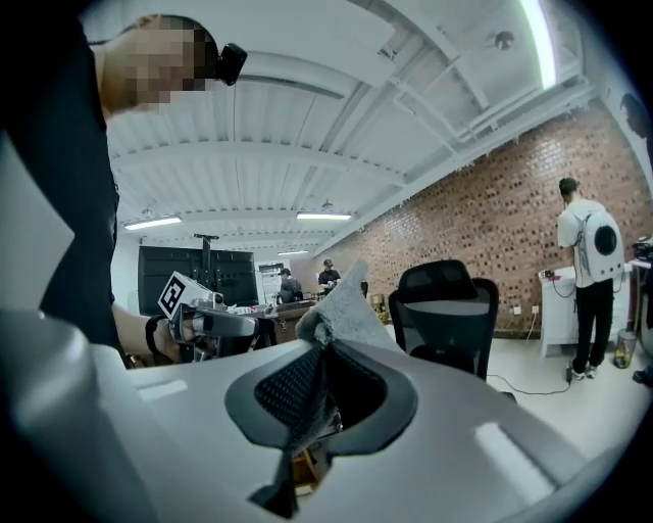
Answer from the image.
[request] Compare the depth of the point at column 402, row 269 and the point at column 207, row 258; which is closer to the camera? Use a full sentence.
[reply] Between the point at column 402, row 269 and the point at column 207, row 258, the lens is nearest to the point at column 207, row 258.
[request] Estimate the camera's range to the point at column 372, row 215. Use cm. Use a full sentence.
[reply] The point at column 372, row 215 lies at roughly 340 cm from the camera.
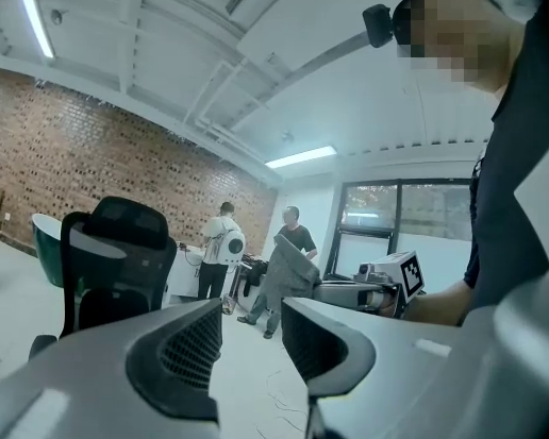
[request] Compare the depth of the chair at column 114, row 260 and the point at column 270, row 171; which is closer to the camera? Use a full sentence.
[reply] Between the chair at column 114, row 260 and the point at column 270, row 171, the lens is nearest to the chair at column 114, row 260.
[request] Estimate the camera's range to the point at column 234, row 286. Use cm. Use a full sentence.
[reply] The point at column 234, row 286 lies at roughly 277 cm from the camera.
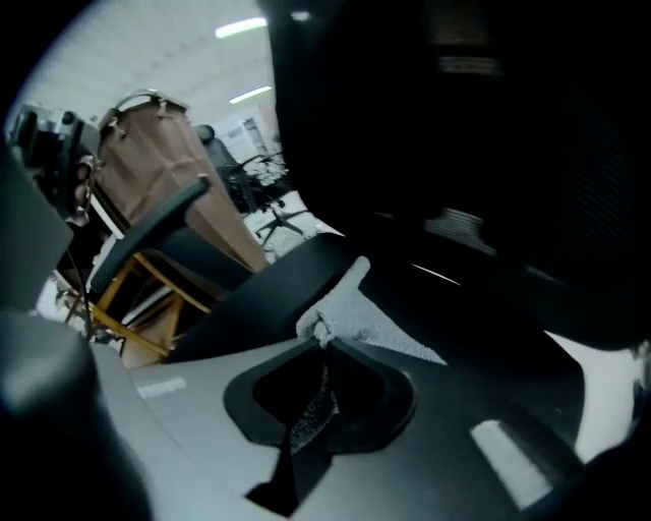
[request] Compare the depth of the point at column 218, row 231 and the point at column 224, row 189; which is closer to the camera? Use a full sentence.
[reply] Between the point at column 218, row 231 and the point at column 224, row 189, the lens is nearest to the point at column 218, row 231.
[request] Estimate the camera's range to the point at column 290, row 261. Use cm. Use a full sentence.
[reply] The point at column 290, row 261 lies at roughly 27 cm from the camera.
